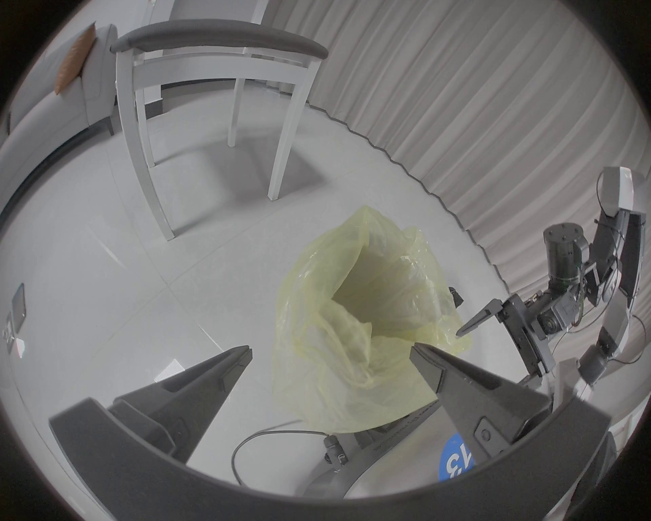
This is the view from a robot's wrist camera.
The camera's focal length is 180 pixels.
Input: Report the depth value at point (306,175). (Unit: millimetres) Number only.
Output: 686
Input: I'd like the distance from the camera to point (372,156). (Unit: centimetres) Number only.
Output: 108.6
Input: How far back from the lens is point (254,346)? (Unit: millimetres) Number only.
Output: 342
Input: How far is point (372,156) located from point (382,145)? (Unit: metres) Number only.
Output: 0.245
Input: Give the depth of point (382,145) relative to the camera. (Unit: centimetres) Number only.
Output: 118.6
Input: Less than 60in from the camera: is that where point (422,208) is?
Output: Yes.
